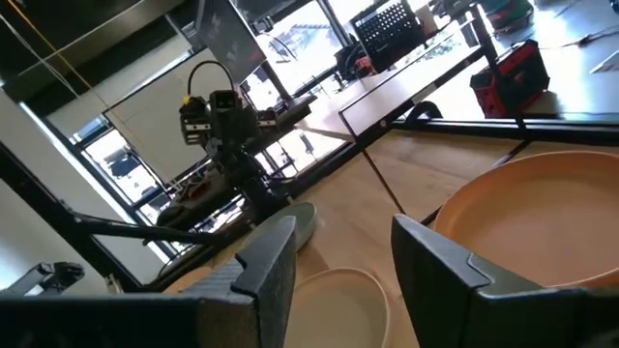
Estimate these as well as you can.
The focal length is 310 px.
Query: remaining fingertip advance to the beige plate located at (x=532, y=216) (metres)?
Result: 0.186
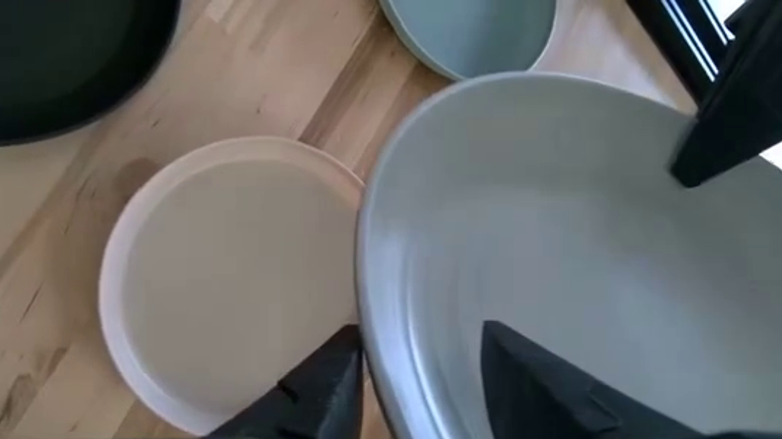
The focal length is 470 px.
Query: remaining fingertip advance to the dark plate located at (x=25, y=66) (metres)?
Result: 0.159
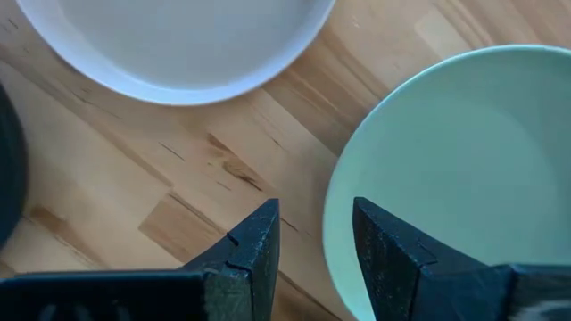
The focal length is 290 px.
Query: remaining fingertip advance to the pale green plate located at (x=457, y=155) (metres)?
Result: 0.083
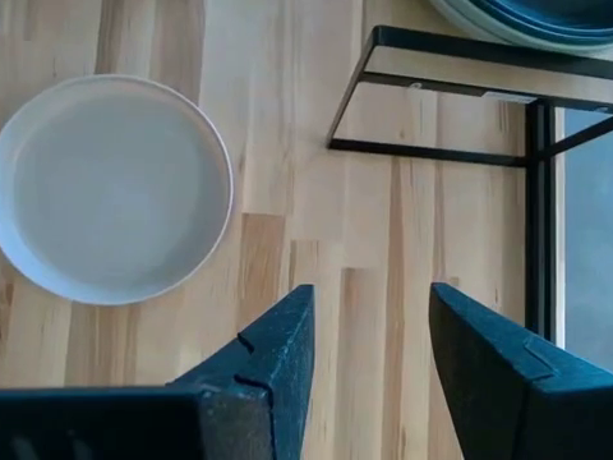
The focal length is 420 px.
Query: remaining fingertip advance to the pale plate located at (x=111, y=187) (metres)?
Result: 0.242
